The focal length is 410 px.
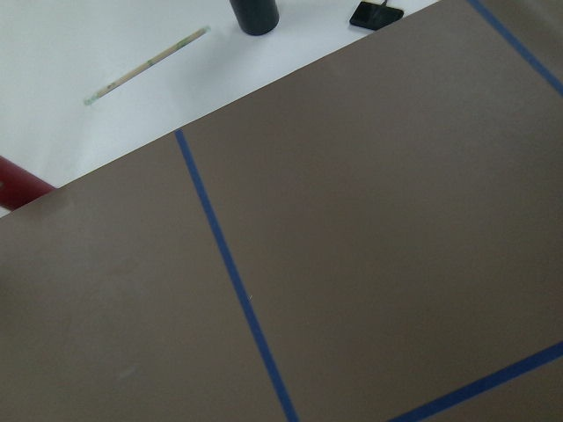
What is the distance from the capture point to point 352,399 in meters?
0.366

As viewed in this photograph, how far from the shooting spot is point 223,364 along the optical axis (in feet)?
1.317

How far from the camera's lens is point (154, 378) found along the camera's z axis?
1.349 ft

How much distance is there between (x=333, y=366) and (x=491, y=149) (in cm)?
27.0

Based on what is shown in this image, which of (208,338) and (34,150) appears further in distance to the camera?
(34,150)

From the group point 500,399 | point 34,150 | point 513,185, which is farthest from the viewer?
point 34,150

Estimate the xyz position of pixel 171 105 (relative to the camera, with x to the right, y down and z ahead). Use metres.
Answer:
(-0.179, -0.173, 0.662)

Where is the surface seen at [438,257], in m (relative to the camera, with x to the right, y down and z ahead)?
(0.151, 0.043, 0.394)

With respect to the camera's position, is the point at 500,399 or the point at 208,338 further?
the point at 208,338

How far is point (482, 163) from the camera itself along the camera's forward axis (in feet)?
1.369

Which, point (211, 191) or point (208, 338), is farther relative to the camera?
point (211, 191)

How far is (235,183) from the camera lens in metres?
0.471

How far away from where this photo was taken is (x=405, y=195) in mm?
423

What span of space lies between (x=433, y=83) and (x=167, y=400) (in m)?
0.441

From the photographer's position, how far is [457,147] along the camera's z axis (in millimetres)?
429

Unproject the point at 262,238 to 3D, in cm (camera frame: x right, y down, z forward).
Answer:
(-2.0, 2.8, 43.9)

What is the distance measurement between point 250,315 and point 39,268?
27.2 cm

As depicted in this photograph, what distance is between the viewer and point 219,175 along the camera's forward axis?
479 mm

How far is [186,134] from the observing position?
1.673 feet

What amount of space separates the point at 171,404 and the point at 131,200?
236mm

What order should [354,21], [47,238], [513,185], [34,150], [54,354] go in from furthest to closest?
[34,150]
[354,21]
[47,238]
[54,354]
[513,185]

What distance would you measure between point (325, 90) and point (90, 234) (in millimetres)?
330

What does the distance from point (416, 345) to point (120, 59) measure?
66.9 centimetres
